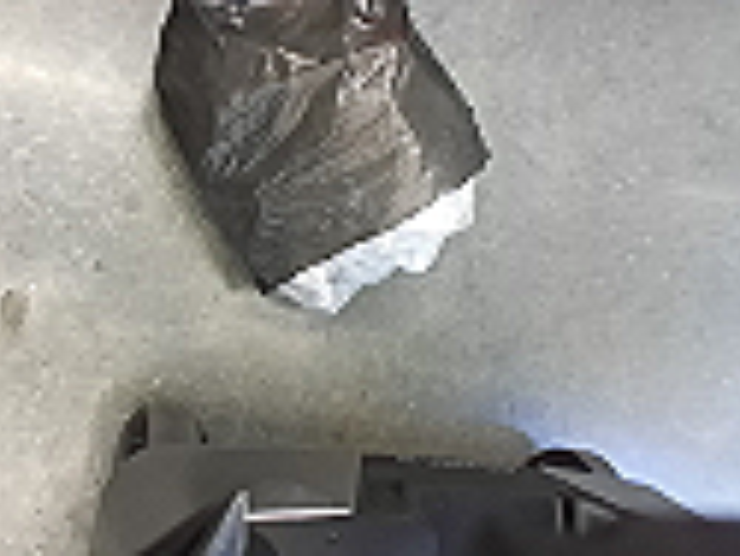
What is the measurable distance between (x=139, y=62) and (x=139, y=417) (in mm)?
402

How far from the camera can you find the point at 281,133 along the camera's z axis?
0.499 meters

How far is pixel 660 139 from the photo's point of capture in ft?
3.395

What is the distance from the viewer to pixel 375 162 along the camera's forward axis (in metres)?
0.501

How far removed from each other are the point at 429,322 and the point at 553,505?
0.290 metres

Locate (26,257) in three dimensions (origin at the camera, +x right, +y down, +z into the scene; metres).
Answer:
(-0.370, -0.022, 0.546)

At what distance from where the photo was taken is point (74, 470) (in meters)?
0.571

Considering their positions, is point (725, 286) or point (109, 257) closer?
point (109, 257)

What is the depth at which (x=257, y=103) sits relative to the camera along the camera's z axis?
1.609 ft

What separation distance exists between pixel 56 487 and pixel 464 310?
0.575m

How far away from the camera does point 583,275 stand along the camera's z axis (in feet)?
3.071

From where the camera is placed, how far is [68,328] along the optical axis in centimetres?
56.5

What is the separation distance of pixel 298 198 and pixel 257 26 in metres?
0.158

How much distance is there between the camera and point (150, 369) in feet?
1.973

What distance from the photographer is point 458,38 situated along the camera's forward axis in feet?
2.658

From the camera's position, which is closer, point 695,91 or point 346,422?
point 346,422

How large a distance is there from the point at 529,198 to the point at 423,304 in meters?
0.263

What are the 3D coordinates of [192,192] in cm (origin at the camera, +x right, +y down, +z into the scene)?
(-21.2, -10.2, 62.3)

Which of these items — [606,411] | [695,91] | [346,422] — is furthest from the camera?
[695,91]

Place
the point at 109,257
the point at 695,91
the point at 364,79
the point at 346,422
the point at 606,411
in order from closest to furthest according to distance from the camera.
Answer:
the point at 364,79 < the point at 109,257 < the point at 346,422 < the point at 606,411 < the point at 695,91

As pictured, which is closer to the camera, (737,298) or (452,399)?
(452,399)

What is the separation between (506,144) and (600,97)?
0.236 meters

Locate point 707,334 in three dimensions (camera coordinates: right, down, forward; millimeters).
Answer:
(643, 108, 1095)
